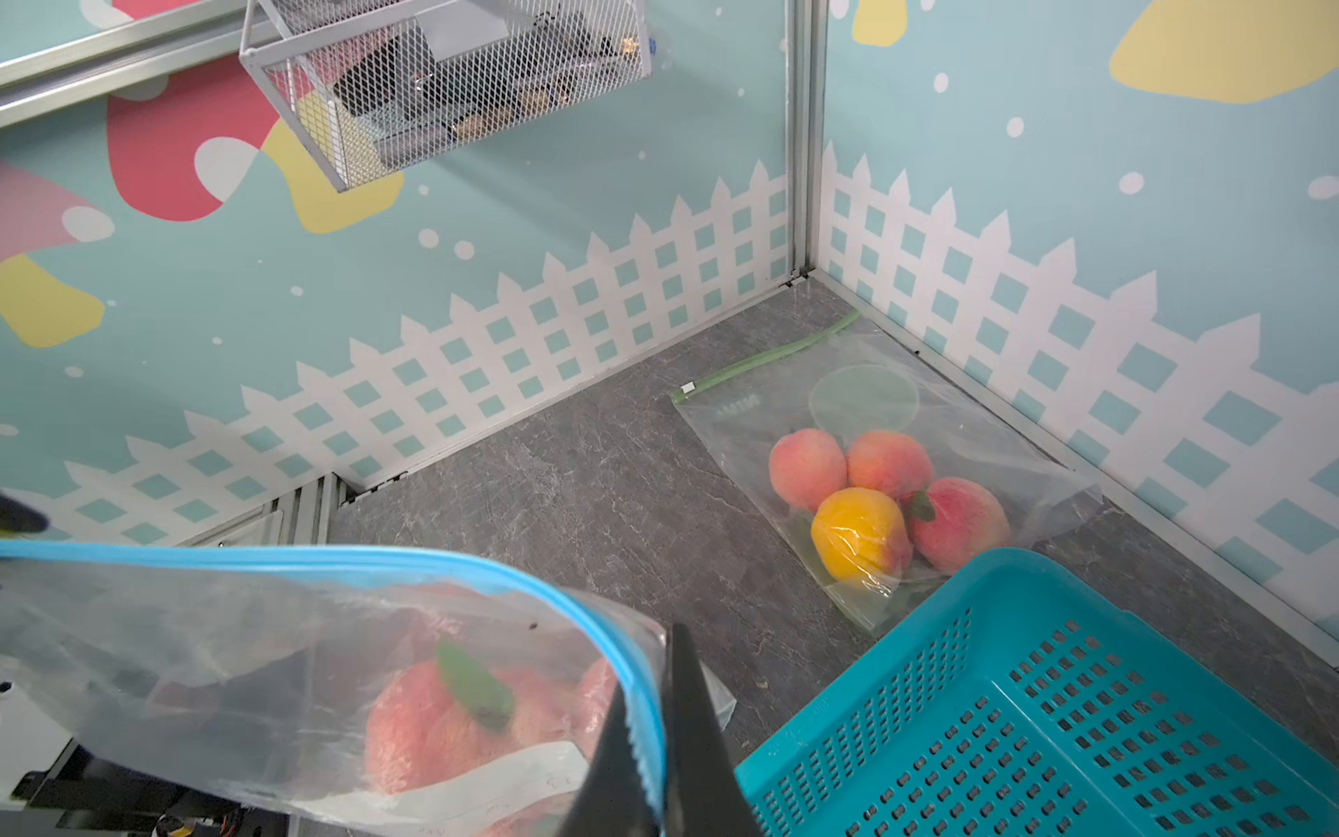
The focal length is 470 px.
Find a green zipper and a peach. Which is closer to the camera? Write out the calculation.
Green zipper: at (788, 350), depth ≈ 59.0 cm
Peach: at (806, 463), depth ≈ 42.2 cm
Comparison: 42.2 < 59.0
Closer: peach
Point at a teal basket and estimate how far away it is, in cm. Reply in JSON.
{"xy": [1020, 716], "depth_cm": 32.4}
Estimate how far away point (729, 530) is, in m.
0.458
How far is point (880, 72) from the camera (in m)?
0.488
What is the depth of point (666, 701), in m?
0.079
